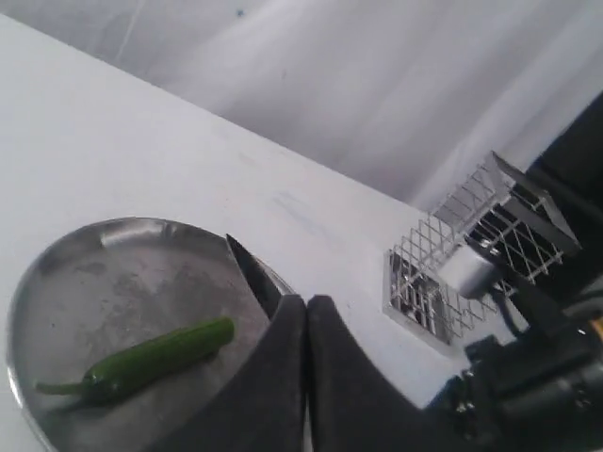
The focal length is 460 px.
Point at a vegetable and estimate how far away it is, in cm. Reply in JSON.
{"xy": [124, 372], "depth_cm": 28.1}
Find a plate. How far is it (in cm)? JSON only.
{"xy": [122, 282], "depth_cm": 35.6}
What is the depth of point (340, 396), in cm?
7.2
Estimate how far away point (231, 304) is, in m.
0.411
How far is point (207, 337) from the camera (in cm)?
33.9
